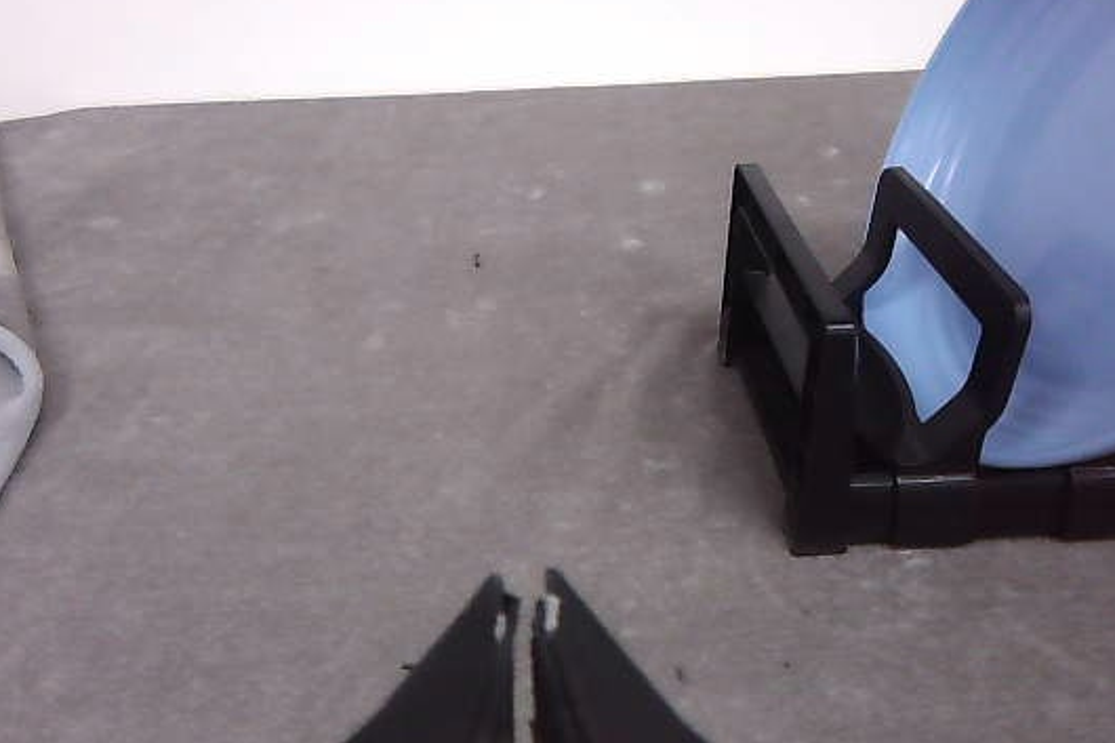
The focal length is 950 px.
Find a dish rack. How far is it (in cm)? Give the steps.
Pixel: (872, 474)
Opposite edges: (933, 196), (952, 543)
Size in pixels = √((952 - 933)² + (543 - 196)²) = 348 px
Physical size ≈ 11.1 cm
Distance = focal length × physical size / size in pixels = 950 × 11.1 / 348 = 30.3 cm
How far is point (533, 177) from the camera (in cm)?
56.1
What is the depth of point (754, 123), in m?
0.620
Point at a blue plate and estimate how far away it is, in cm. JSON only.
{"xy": [1036, 116], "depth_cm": 33.9}
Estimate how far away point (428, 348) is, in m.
0.403
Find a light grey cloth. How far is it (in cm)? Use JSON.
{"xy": [320, 417], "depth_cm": 36.4}
